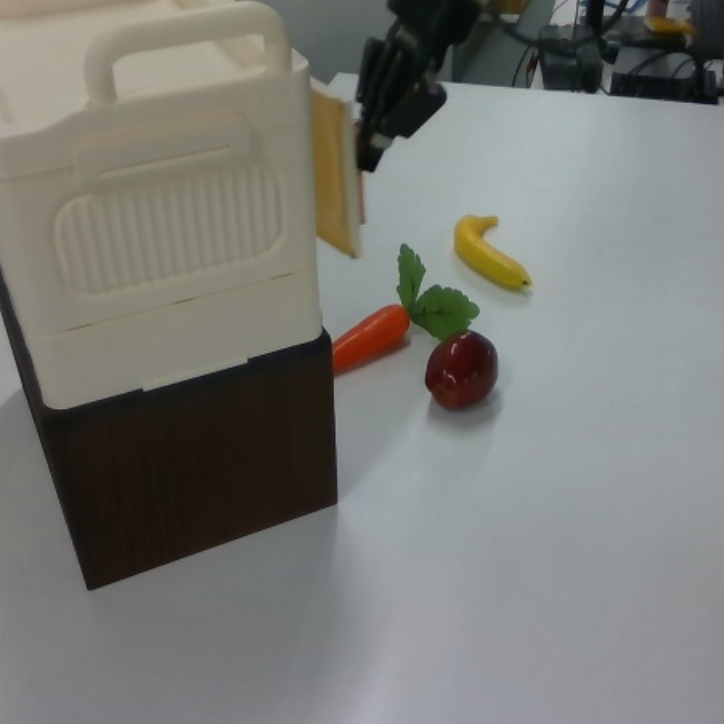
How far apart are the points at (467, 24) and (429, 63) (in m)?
0.043
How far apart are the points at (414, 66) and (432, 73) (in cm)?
1.6
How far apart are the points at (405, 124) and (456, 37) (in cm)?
8.0
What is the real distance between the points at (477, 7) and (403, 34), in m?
0.069
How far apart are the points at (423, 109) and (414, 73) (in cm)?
3.0
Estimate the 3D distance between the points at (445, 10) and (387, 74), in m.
0.073
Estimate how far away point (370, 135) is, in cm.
83.5
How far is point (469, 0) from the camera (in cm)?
76.8
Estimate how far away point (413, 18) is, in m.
0.773
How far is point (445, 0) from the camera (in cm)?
76.3
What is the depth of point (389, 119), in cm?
80.5
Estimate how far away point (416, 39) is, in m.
0.795
